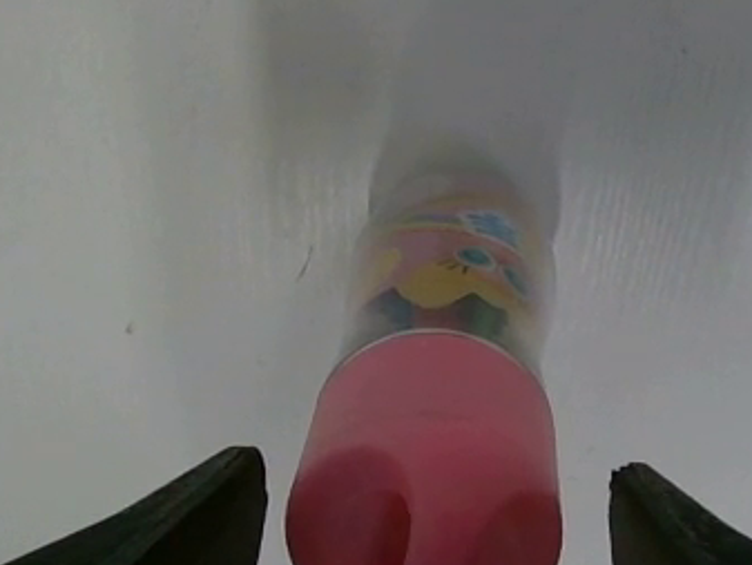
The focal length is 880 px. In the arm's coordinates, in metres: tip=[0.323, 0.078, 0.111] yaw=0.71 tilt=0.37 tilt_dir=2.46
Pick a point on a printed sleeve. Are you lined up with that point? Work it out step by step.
Printed sleeve: pixel (451, 269)
Going straight down, the gripper lands at: (433, 476)
Error right in the image ~ 0.000 m
Error up in the image ~ 0.024 m
Image right, in the arm's axes = (cos(yaw), sin(yaw)) = (cos(0.71), sin(0.71)) = (0.758, 0.652)
Image up, in the arm's axes = (-sin(yaw), cos(yaw)) = (-0.652, 0.758)
Move = error right * image right + error up * image up = 0.000 * (0.758, 0.652) + 0.024 * (-0.652, 0.758) = (-0.016, 0.018) m
New position = tip + move = (0.323, 0.078) + (-0.016, 0.018) = (0.307, 0.096) m
Length of the move = sqrt((-0.016)**2 + 0.018**2) = 0.024 m
Lined up (within 0.02 m)? 0.024 >= 0.02, so no
